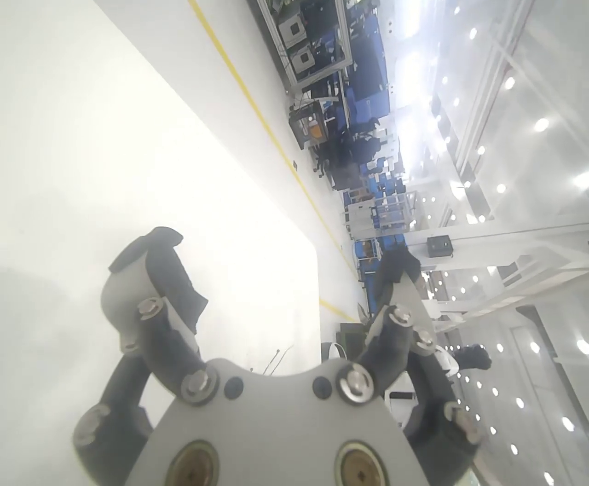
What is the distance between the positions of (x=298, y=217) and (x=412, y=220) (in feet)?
15.829

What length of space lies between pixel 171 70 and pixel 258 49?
167.5cm

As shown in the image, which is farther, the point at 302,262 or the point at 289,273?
the point at 302,262

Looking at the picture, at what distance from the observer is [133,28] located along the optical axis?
98.8cm

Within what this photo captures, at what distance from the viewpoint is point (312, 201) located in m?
3.230

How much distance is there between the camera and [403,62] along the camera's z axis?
243.56 inches

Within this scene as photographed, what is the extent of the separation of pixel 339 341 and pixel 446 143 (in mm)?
7453

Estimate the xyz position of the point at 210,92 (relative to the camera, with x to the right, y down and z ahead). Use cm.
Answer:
(-50.5, -104.4, 143.6)

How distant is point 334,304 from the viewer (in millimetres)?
3443

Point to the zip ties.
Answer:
(272, 362)

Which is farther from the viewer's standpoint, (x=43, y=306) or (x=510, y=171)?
(x=510, y=171)

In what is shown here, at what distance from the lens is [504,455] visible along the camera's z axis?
18.682ft

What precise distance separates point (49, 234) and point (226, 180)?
27.2 centimetres

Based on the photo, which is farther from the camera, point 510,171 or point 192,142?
point 510,171

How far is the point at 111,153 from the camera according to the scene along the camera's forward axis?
22.3cm

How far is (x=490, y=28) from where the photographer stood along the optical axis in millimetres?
5917

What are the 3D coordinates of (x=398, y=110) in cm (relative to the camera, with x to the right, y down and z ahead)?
(372.4, -422.7, 661.2)

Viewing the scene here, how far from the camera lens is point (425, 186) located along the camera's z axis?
6654mm
